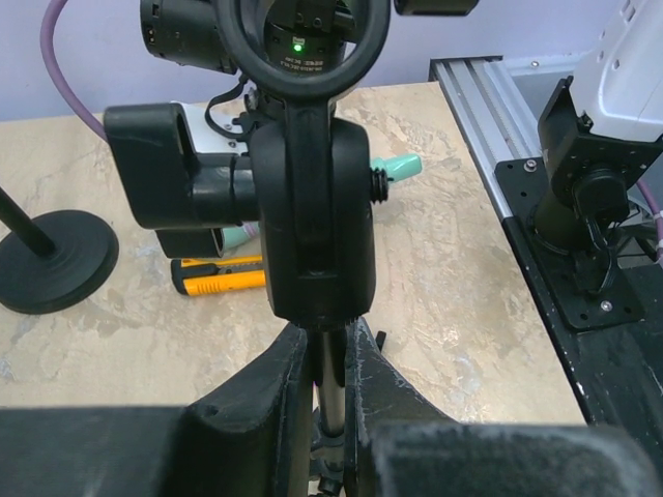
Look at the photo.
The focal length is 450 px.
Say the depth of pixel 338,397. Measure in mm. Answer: Approx. 124 millimeters.
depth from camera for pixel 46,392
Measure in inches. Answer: Approx. 14.1 inches.
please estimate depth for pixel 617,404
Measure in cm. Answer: Approx. 32.8 centimeters.
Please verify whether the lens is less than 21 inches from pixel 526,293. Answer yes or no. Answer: Yes.
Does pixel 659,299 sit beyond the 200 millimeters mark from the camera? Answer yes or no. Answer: Yes.
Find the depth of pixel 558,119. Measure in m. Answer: Approx. 0.331 meters.
